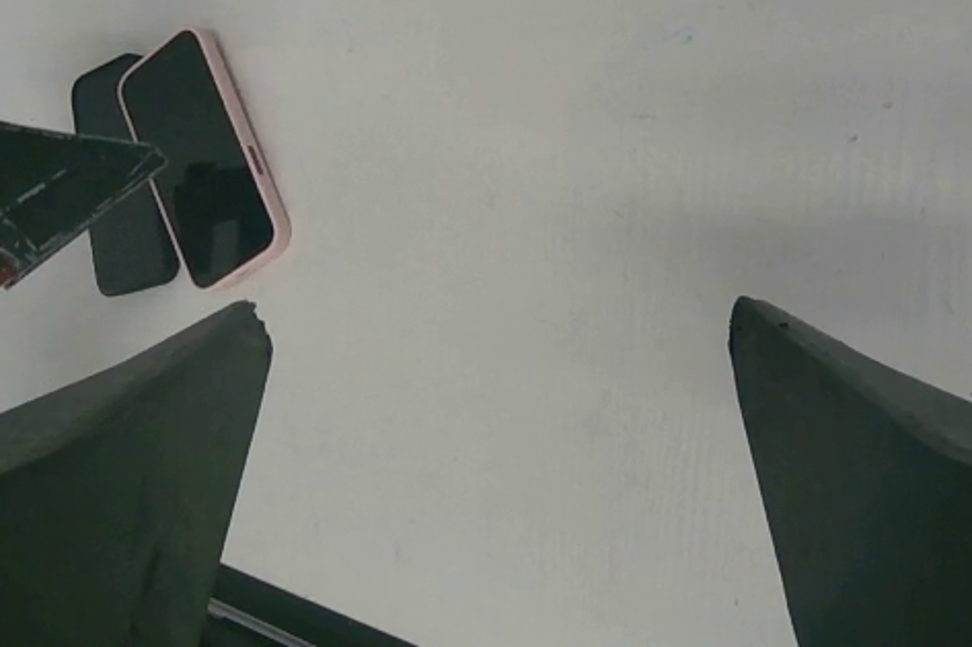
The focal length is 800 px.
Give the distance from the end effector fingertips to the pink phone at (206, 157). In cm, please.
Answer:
Something like 37 centimetres.
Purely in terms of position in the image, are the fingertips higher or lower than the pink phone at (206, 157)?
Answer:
In the image, the fingertips appear lower than the pink phone at (206, 157).
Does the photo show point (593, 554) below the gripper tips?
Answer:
Yes.
